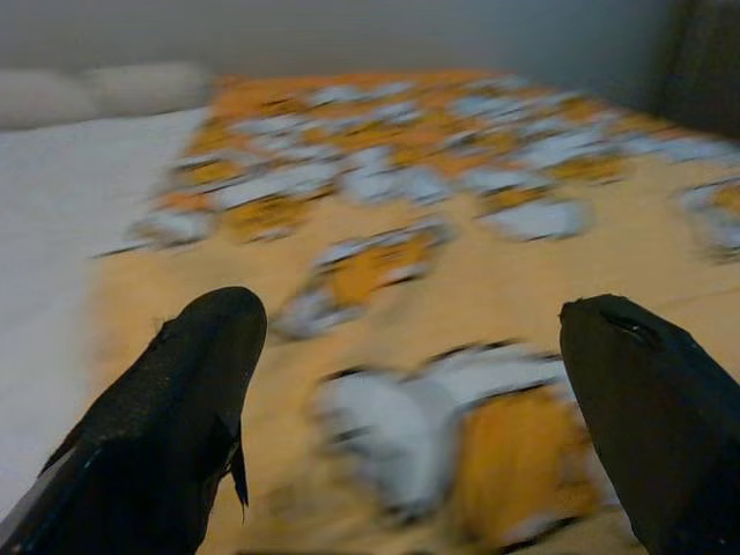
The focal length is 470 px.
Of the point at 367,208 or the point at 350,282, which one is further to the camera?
the point at 367,208

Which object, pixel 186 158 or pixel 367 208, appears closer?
pixel 367 208

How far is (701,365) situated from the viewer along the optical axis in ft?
0.230

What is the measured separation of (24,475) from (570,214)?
0.574m

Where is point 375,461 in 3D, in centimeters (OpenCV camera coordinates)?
(0.2, 11.2, 29.8)

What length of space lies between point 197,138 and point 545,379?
31.74 inches

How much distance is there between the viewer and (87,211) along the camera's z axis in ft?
2.188

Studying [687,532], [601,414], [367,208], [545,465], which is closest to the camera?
[687,532]

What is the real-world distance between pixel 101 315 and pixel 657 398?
0.398m

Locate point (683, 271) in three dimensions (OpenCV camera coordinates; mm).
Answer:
(306, -14, 456)

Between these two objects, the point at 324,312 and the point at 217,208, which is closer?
the point at 324,312

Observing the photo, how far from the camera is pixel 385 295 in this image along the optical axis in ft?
1.385

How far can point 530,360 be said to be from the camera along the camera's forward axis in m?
0.361

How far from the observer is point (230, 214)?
594mm

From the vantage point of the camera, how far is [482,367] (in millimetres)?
353

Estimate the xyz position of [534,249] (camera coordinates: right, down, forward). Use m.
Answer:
(0.173, -0.038, 0.497)

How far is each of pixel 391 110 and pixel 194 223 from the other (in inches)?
23.30

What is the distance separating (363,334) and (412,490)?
0.126 metres

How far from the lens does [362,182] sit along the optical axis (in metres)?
0.676

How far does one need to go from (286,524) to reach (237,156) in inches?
26.22

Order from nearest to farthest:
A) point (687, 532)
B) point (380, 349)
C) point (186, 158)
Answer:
point (687, 532) → point (380, 349) → point (186, 158)

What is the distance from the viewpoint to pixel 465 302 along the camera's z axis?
0.415 metres

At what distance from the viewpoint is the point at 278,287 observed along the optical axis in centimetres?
44.1
